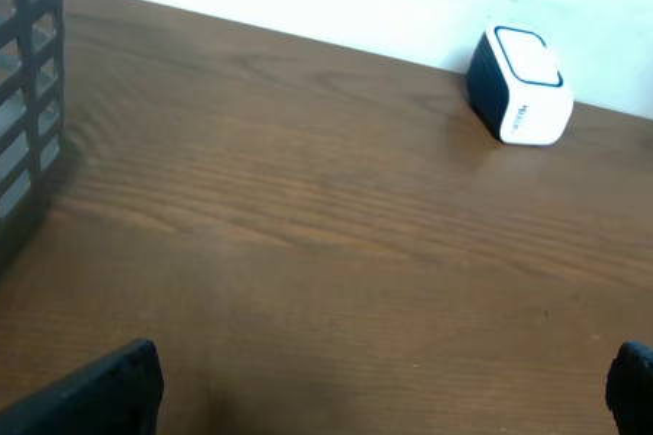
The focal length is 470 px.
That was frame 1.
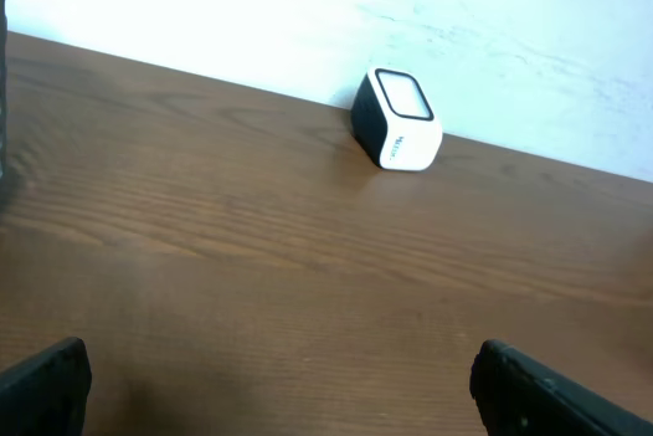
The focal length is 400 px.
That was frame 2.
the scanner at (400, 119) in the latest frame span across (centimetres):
11.1
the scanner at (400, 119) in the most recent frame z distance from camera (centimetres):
47.1
